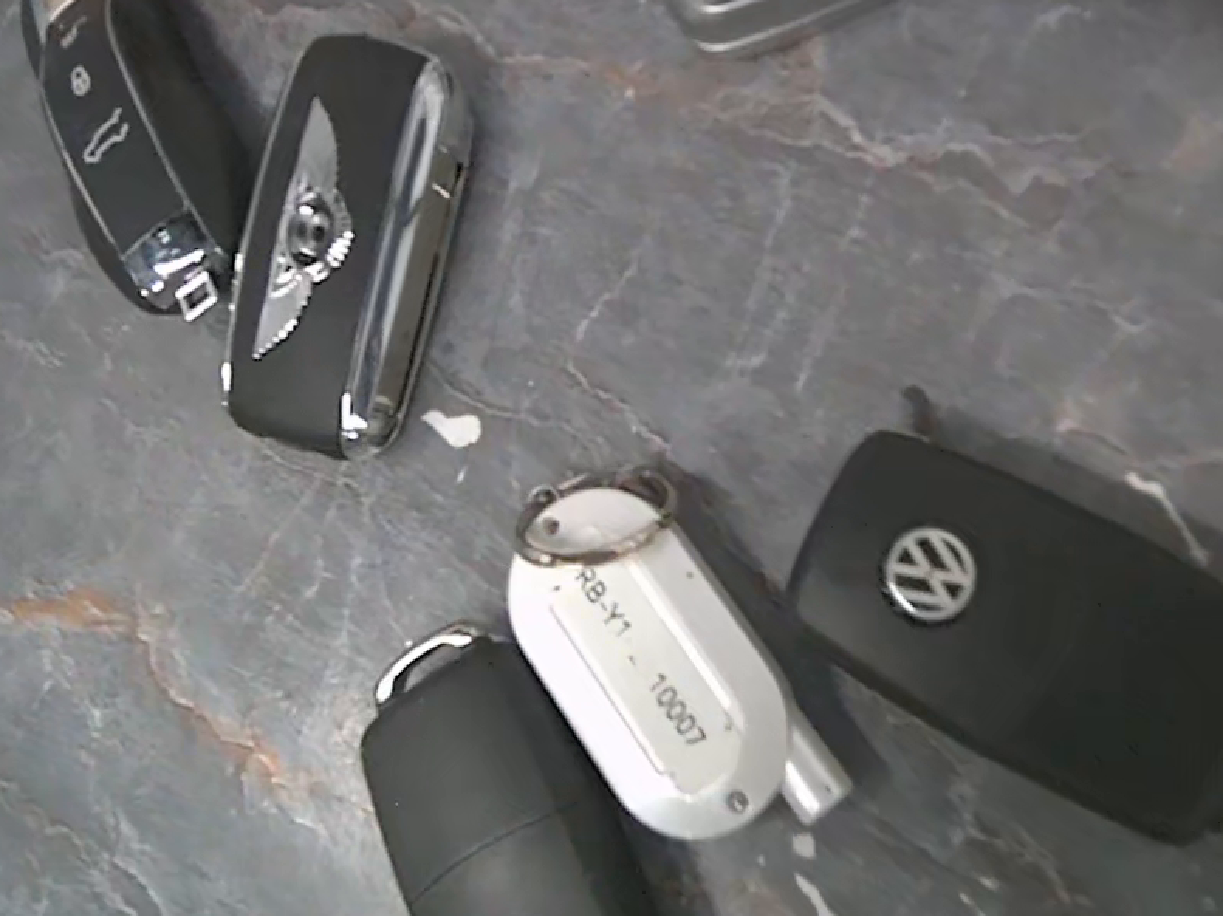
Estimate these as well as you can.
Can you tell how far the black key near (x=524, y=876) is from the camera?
Roughly 6.0 inches.
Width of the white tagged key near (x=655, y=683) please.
Roughly 1.2 inches.
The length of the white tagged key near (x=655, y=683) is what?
Roughly 2.2 inches.
